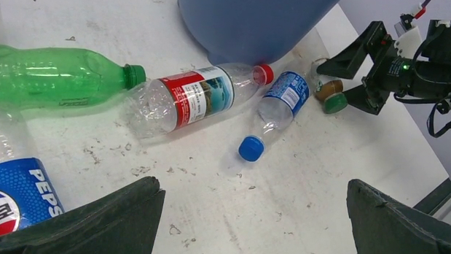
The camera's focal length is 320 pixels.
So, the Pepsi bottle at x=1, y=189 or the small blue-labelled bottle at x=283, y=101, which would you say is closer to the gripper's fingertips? the Pepsi bottle
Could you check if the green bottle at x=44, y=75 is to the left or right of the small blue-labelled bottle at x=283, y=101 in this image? left
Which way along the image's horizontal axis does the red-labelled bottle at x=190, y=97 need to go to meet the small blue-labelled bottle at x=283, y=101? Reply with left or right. right
